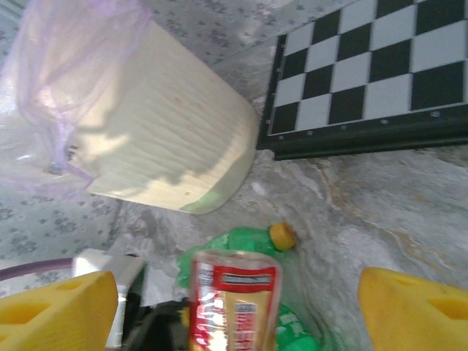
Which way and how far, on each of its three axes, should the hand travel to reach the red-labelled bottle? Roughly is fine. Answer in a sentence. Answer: Getting the fingertips onto the red-labelled bottle requires moving 1 millimeter left, 66 millimeters down and 54 millimeters forward.
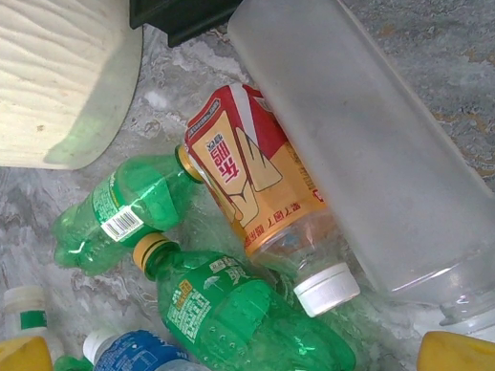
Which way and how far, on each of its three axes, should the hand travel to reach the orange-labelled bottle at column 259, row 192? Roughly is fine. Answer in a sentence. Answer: Getting the fingertips onto the orange-labelled bottle at column 259, row 192 requires moving 13 millimeters right, 0 millimeters up and 105 millimeters forward.
